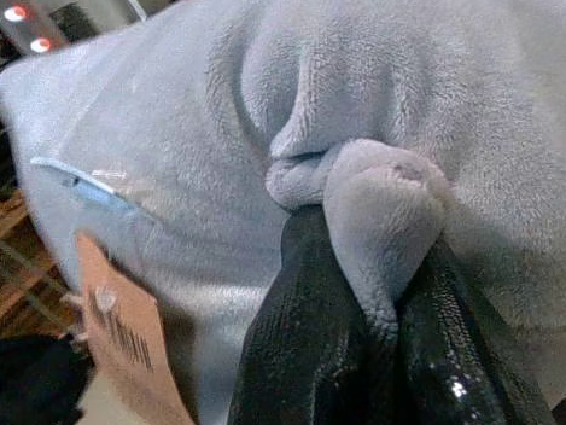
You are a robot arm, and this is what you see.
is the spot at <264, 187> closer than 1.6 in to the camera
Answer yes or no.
No
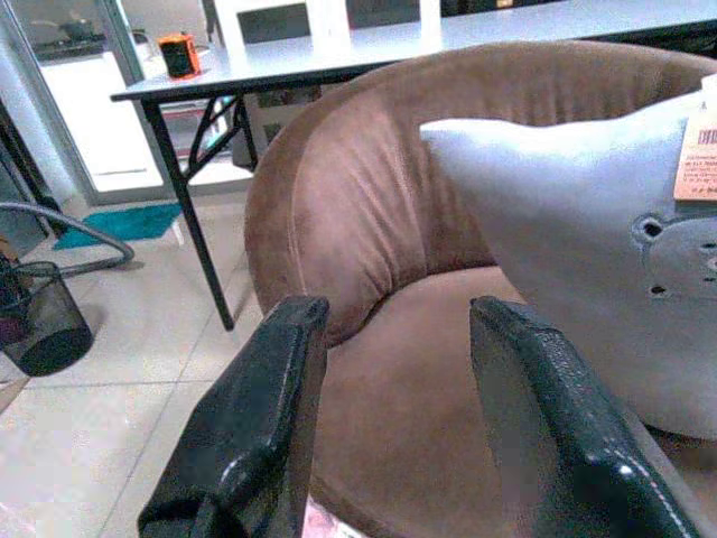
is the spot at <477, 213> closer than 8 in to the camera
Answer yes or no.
No
